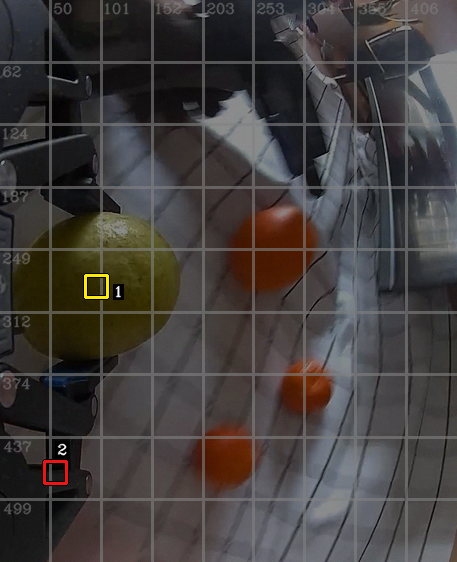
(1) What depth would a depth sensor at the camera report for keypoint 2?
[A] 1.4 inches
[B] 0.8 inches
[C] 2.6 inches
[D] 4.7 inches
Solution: [C]
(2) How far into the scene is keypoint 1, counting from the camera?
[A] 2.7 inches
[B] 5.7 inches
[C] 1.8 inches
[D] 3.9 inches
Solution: [D]
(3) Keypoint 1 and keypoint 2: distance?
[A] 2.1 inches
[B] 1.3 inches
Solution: [A]
